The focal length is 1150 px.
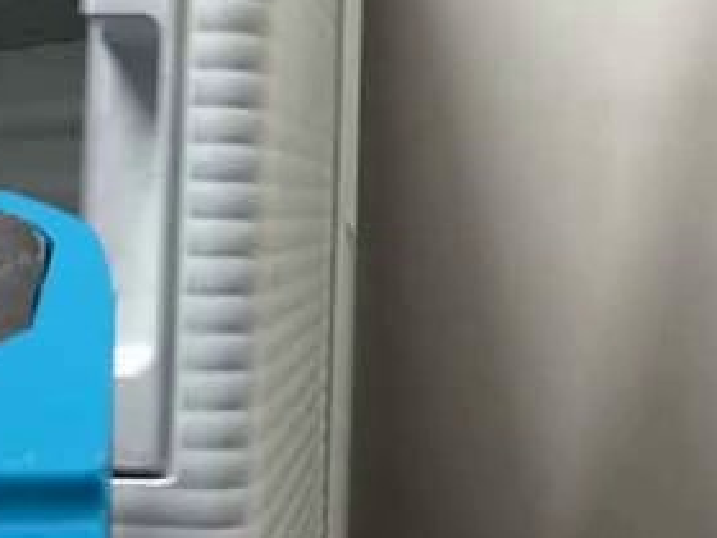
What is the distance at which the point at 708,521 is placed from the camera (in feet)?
1.317

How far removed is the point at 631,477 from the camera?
41.5 cm

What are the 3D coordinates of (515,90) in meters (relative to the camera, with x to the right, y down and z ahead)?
(0.059, -0.067, 0.435)

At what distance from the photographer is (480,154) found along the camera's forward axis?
442 mm

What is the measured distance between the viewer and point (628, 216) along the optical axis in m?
0.415

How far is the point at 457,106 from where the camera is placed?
446 mm

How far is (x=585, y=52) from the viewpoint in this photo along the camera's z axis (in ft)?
1.384

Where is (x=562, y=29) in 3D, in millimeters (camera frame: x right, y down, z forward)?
(75, -88, 426)

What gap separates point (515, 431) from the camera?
437 millimetres

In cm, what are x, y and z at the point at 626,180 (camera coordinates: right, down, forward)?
(9.3, -3.1, 41.5)

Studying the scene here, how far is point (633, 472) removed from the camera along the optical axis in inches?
16.34

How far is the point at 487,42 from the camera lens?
1.443 ft
